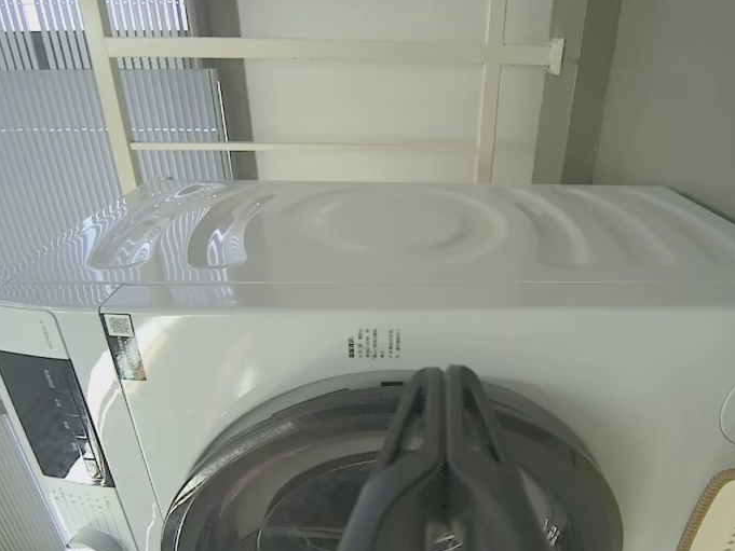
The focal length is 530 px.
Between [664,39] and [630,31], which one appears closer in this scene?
[664,39]

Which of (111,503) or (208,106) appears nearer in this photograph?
(111,503)

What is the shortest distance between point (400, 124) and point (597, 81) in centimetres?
42.1

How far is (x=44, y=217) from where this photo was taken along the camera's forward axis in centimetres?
132.8

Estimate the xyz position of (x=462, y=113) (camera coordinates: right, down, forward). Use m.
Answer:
(0.212, -0.359, 1.180)

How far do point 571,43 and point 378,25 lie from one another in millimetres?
396

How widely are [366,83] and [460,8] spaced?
24.7 cm

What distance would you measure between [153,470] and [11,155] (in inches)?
43.81

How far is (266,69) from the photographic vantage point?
1.162m

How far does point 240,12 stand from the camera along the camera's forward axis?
111.3 centimetres

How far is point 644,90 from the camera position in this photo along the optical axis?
0.873m

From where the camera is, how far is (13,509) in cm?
174.1

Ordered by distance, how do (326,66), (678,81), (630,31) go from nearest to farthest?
(678,81)
(630,31)
(326,66)

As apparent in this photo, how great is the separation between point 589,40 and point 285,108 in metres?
0.643

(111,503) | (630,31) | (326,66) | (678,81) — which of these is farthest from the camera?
(326,66)

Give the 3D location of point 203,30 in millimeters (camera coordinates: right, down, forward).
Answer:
(-330, -496, 1132)

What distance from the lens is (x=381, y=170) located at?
4.009 ft

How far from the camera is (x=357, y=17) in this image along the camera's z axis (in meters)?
1.107

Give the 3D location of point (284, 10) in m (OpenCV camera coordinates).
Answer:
(-0.165, -0.533, 1.109)

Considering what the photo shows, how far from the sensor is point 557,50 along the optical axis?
108.3 centimetres

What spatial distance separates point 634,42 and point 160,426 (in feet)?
3.216

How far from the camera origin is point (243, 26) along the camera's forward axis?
1123 mm
